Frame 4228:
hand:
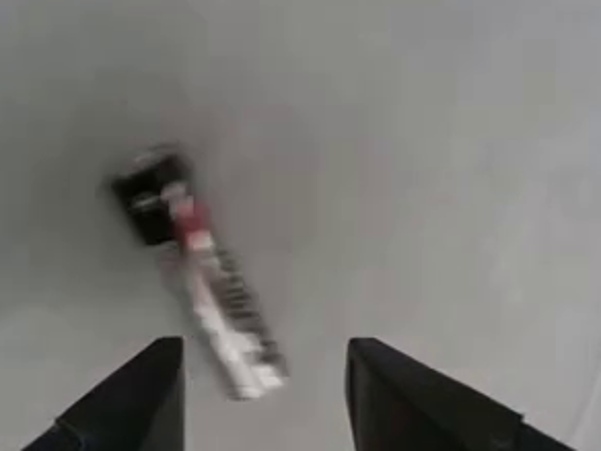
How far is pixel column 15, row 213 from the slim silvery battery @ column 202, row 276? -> about 0.036 meters
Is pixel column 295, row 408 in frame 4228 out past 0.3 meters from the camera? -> no
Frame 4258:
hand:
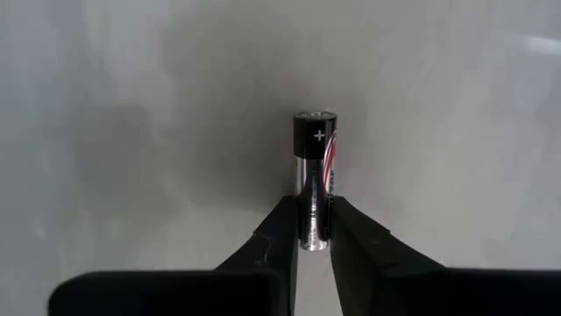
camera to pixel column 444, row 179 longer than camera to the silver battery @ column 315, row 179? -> yes
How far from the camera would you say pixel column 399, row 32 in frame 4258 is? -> about 0.096 meters
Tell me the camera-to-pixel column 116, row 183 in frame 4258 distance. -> about 0.095 meters
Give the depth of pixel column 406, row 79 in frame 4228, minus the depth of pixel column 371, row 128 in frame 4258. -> 0.030 meters
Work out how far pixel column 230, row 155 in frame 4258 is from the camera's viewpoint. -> about 0.099 meters
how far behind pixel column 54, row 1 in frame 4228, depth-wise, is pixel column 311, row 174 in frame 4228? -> about 0.026 meters
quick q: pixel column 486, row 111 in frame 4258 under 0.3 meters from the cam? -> yes
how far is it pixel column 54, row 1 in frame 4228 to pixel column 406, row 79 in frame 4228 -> about 0.068 meters
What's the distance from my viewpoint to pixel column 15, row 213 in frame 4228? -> about 0.114 meters
